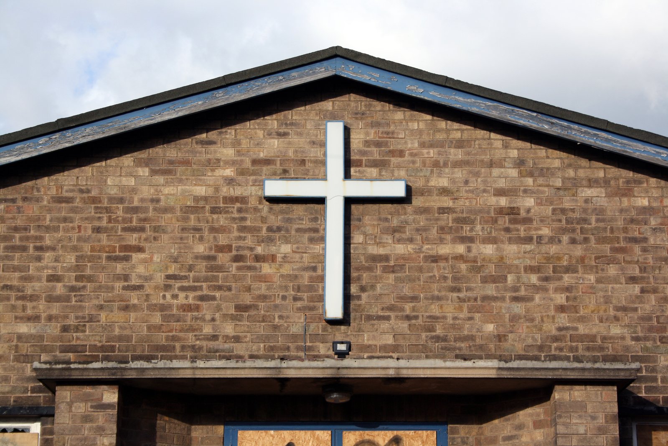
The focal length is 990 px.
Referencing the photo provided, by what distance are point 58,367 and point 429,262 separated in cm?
449

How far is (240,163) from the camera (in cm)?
1238

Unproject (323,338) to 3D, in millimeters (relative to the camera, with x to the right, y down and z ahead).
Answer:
(-119, 1367, 11695)

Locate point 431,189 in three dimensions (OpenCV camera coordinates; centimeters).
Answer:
(122, -42, 1231)

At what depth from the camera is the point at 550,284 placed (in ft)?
39.2

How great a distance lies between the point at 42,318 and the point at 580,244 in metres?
6.57

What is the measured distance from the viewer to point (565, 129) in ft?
40.3

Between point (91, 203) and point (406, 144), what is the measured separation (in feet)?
13.1

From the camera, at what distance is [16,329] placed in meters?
11.8

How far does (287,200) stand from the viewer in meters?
12.2

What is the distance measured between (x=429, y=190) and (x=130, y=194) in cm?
372

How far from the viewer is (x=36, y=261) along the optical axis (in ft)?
39.4

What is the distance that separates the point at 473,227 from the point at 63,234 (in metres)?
5.04

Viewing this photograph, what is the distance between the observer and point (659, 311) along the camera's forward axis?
12.0 m

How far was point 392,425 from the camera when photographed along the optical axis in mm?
12250

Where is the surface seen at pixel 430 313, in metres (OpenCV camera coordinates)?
(1.16, 1.08, 11.81)

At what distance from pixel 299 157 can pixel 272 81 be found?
102 cm

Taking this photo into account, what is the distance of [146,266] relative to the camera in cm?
1195
